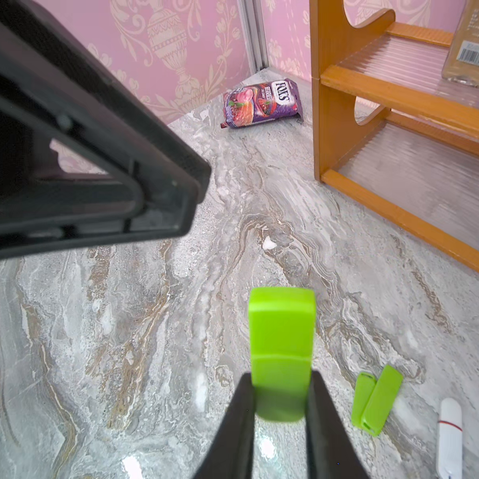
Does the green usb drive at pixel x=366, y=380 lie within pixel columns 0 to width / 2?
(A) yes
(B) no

B

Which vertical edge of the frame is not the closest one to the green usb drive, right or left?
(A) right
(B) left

B

